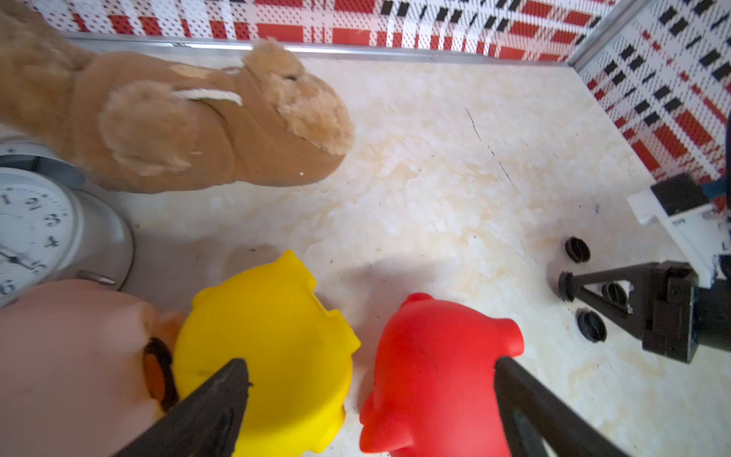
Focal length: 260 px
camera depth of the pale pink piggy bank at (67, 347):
12.1 centimetres.
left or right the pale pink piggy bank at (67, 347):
Left.
